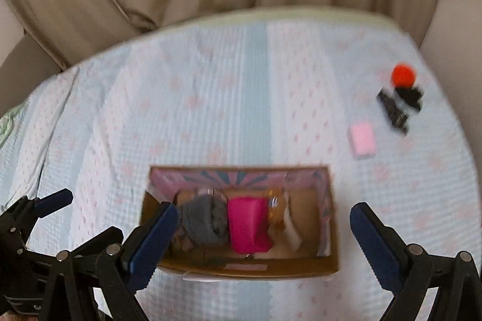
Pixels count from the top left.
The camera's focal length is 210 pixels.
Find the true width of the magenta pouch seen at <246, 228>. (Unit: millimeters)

It measures about 66 mm.

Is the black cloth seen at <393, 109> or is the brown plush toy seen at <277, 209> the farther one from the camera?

The black cloth is the farther one.

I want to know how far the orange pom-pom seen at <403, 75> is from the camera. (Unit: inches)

The depth is 17.1 in.

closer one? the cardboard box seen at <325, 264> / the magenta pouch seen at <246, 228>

The cardboard box.

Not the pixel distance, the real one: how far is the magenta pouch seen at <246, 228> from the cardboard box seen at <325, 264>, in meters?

It comes to 0.135 m.

